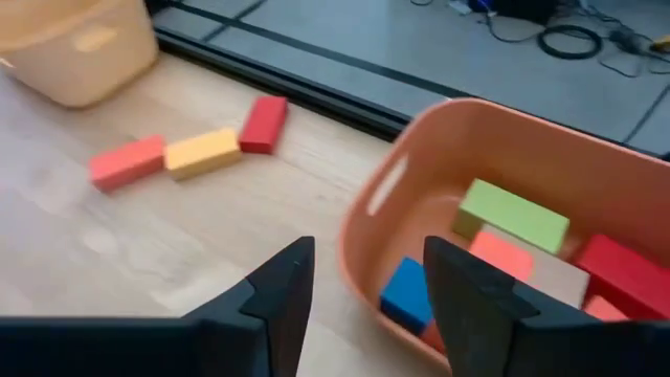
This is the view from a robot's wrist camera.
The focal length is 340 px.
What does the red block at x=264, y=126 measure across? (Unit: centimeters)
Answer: About 3 cm.
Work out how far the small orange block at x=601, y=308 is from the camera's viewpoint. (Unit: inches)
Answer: About 7 in.
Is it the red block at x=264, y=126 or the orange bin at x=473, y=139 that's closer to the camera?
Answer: The orange bin.
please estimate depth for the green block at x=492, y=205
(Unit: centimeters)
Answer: About 22 cm.
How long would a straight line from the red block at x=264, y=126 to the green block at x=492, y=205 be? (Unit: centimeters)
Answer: About 19 cm.
